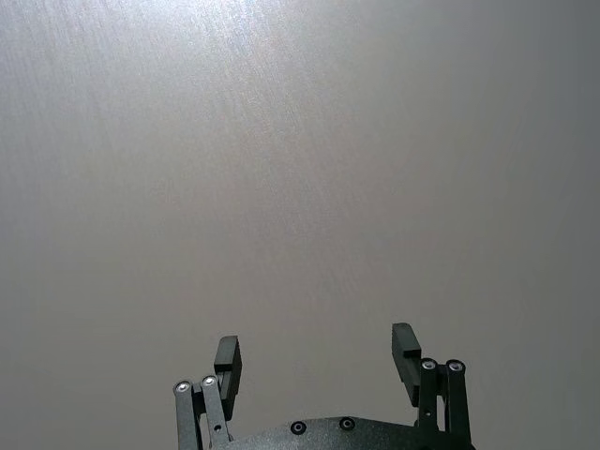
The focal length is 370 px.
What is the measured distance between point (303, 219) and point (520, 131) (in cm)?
22.2

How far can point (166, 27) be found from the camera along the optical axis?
0.35 meters

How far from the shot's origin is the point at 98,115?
1.082 ft

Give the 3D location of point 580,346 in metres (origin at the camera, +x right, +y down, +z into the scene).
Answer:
(0.246, 0.105, 0.319)

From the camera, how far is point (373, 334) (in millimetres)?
314

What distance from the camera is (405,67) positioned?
0.35 m

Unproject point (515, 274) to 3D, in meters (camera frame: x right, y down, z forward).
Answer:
(0.191, 0.042, 0.324)

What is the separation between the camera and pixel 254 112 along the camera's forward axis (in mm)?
341

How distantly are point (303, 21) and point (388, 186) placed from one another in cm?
18.2

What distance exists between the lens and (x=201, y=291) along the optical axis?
1.044 feet

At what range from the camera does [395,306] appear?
12.51 inches

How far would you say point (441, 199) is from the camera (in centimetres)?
33.4

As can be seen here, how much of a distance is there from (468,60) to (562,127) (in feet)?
0.36

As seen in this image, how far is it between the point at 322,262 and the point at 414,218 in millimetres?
92

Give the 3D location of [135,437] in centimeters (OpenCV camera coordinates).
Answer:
(-13.4, 17.3, 30.0)

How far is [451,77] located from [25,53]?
0.40 meters

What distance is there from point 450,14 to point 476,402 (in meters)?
0.36

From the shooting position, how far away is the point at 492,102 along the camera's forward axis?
351 mm
